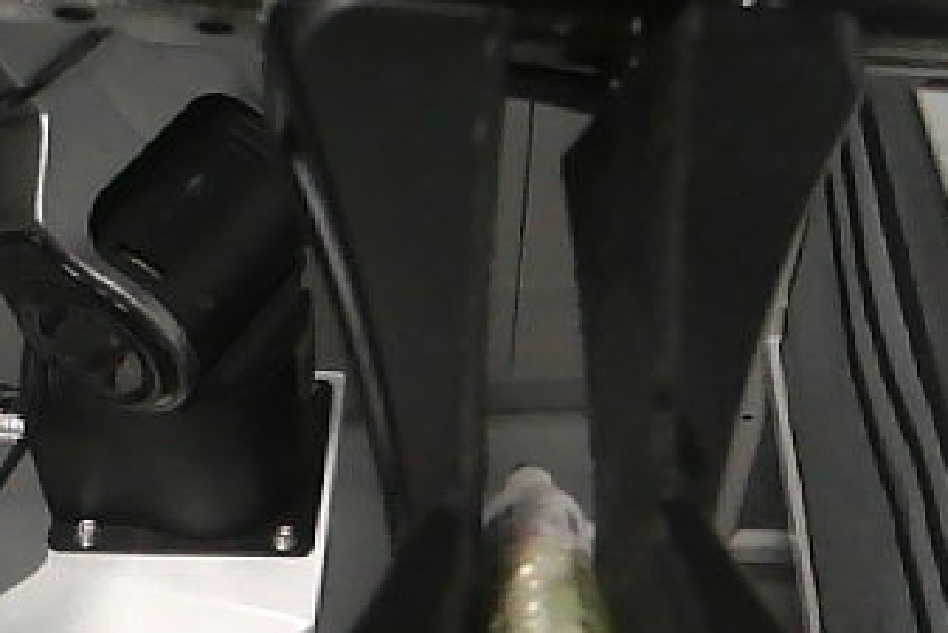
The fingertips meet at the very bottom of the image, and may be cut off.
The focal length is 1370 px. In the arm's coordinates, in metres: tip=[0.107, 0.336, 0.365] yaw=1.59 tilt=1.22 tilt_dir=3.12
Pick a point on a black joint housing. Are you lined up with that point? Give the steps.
Black joint housing: at (181, 333)
Spot straight below the gripper: (579, 609)
Gap right in the image ≈ -0.091 m
Gap up in the image ≈ 0.215 m
Image right, in the arm's axes = (cos(yaw), sin(yaw)) = (cos(1.59), sin(1.59)) = (-0.019, 1.000)
Image up, in the arm's axes = (-sin(yaw), cos(yaw)) = (-1.000, -0.019)
Move = gap right × image right + gap up × image up = -0.091 × (-0.019, 1.000) + 0.215 × (-1.000, -0.019) = (-0.213, -0.095) m
Goal = tip + move = (0.107, 0.336) + (-0.213, -0.095) = (-0.106, 0.241) m
Distance to move = √((-0.213)² + (-0.095)²) = 0.233 m
Lined up (within 0.02 m)? 0.233 ≥ 0.02, so no
